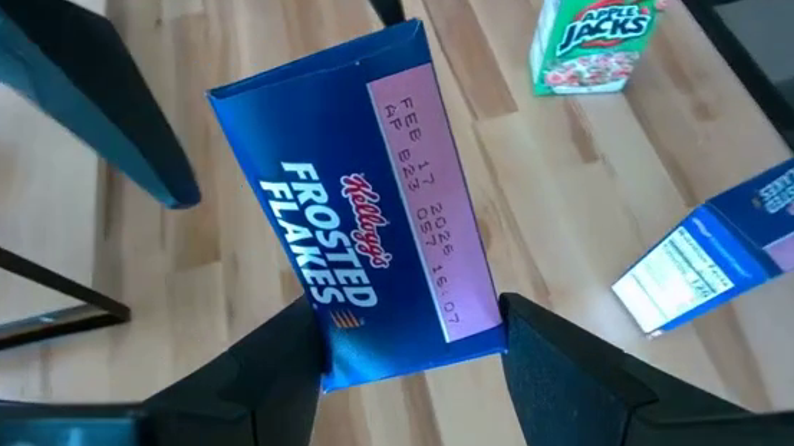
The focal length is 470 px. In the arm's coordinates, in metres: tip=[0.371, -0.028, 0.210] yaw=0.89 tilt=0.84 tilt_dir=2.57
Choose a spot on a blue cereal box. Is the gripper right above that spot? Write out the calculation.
Blue cereal box: at (335, 122)
Where the gripper would land: (418, 317)
Offset right in the image ≈ -0.012 m
Offset up in the image ≈ 0.023 m
Image right, in the arm's axes = (cos(yaw), sin(yaw)) = (cos(0.89), sin(0.89)) = (0.629, 0.777)
Image up, in the arm's axes = (-sin(yaw), cos(yaw)) = (-0.777, 0.629)
Move = offset right · image right + offset up · image up = -0.012 · (0.629, 0.777) + 0.023 · (-0.777, 0.629) = (-0.025, 0.005) m
New position = tip + move = (0.371, -0.028) + (-0.025, 0.005) = (0.346, -0.023) m
Distance to move = √((-0.025)² + 0.005²) = 0.025 m
Lined up (within 0.02 m)? 0.025 ≥ 0.02, so no
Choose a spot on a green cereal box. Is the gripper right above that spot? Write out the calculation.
Green cereal box: at (599, 9)
Where the gripper would land: (418, 317)
Offset right in the image ≈ 0.130 m
Offset up in the image ≈ 0.249 m
Image right, in the arm's axes = (cos(yaw), sin(yaw)) = (cos(0.89), sin(0.89)) = (0.629, 0.777)
Image up, in the arm's axes = (-sin(yaw), cos(yaw)) = (-0.777, 0.629)
Move = offset right · image right + offset up · image up = 0.130 · (0.629, 0.777) + 0.249 · (-0.777, 0.629) = (-0.112, 0.258) m
New position = tip + move = (0.371, -0.028) + (-0.112, 0.258) = (0.259, 0.230) m
Distance to move = √((-0.112)² + 0.258²) = 0.281 m
Lined up (within 0.02 m)? 0.281 ≥ 0.02, so no
